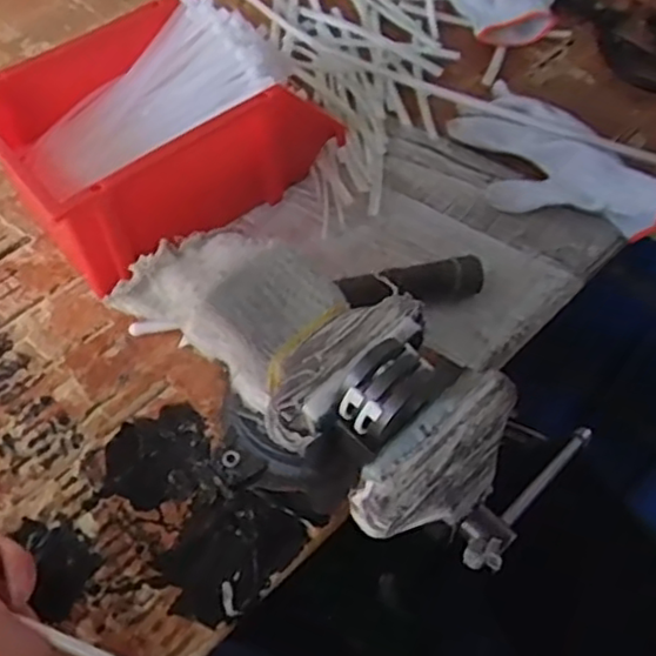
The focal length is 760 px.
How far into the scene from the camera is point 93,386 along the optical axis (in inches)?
21.28

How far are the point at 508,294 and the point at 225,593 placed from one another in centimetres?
30.0

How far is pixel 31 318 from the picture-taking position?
22.55 inches

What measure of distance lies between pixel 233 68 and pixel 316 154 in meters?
0.095

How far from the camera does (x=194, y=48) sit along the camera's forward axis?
0.609 m

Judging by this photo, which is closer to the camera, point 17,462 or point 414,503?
point 414,503

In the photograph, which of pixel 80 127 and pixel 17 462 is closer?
pixel 17 462

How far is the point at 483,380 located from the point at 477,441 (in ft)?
0.107

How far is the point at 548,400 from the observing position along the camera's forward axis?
1.116 meters

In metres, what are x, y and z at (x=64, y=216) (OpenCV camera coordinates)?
(-0.169, -0.071, 0.487)

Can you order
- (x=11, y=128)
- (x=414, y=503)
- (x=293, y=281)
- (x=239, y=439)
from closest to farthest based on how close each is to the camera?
(x=414, y=503)
(x=293, y=281)
(x=239, y=439)
(x=11, y=128)

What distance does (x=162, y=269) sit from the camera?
497 millimetres

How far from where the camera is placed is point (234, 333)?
43.7 cm

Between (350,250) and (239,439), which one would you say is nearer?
(239,439)

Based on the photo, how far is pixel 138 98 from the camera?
617 millimetres

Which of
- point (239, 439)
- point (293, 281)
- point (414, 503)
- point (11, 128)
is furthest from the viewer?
point (11, 128)

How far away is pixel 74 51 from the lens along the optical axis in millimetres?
571

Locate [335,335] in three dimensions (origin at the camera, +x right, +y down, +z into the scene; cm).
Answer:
(0.4, 0.4, 42.6)

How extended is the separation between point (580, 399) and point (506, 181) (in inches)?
22.01

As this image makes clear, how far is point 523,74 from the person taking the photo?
2.370 feet

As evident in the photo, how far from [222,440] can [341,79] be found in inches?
14.90

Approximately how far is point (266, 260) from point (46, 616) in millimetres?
249

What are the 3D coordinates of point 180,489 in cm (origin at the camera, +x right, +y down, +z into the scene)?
(-9.6, 10.5, 50.1)
